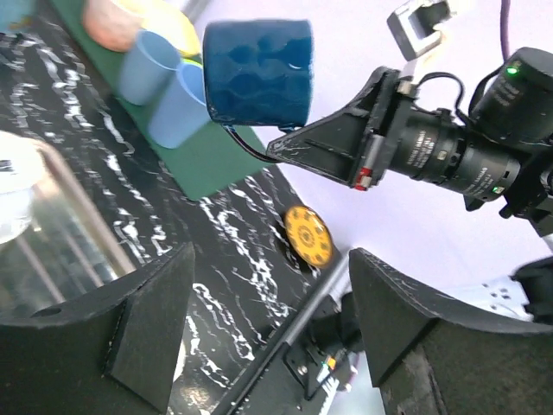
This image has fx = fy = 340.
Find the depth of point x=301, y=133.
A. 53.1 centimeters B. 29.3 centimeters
B
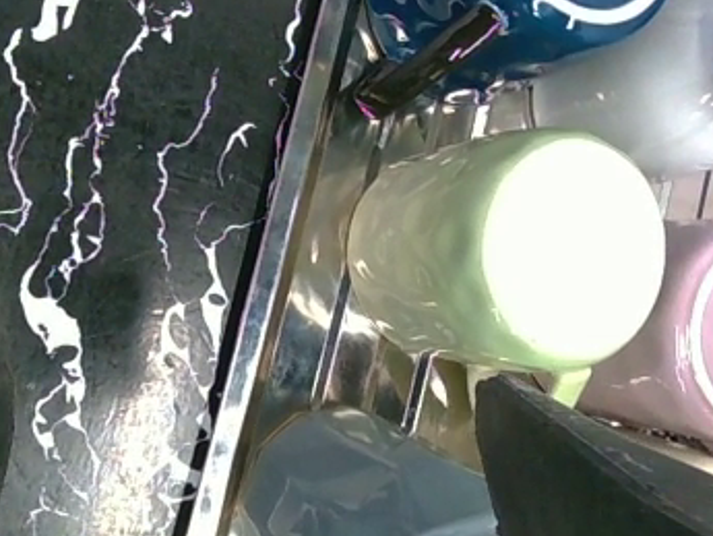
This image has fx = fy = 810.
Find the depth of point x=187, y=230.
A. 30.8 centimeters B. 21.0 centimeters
A
